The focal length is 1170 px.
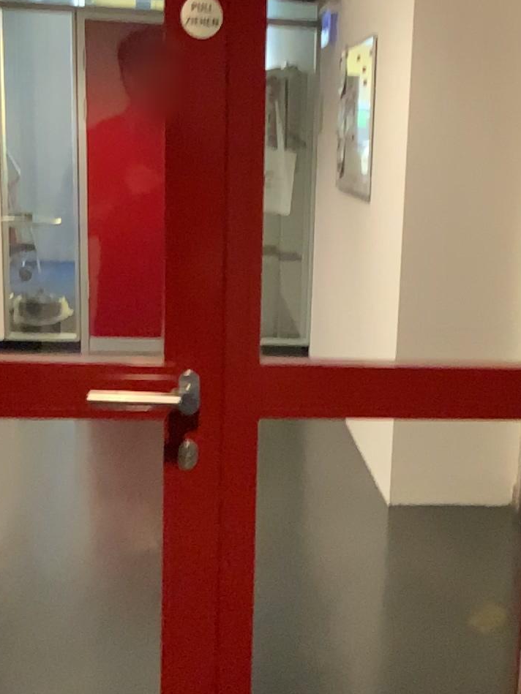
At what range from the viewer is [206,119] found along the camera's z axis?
1768 mm

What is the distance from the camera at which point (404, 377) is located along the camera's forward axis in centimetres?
194

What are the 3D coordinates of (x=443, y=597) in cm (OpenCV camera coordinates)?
(59, 81, 374)

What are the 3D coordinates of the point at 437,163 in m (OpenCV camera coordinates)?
(0.68, -0.71, 4.53)

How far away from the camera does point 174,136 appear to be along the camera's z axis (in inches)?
70.6

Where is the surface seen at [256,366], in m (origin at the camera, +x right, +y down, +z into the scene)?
(-0.01, 0.03, 1.88)

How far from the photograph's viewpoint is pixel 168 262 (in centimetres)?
183

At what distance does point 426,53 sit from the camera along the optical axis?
4455mm

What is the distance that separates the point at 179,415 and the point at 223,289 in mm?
213

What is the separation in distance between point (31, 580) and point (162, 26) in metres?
2.51

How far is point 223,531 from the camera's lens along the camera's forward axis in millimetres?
1887

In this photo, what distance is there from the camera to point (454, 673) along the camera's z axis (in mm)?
3203

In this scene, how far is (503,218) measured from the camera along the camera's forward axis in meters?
4.51

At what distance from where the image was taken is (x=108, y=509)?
453cm
